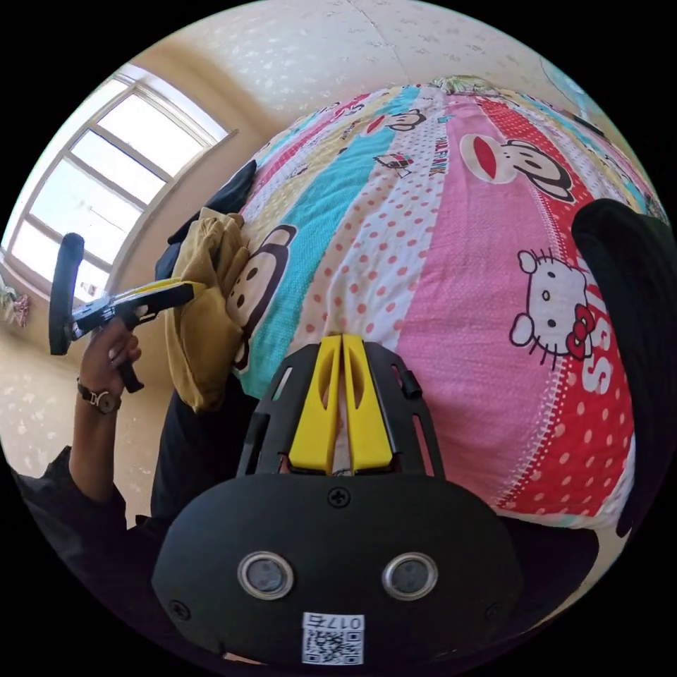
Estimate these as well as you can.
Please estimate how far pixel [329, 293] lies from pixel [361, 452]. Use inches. 5.2 inches
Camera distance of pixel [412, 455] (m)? 0.059 meters
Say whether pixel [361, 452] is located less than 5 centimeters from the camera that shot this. no
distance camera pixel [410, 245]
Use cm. 14.4 centimeters
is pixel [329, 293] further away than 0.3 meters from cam no
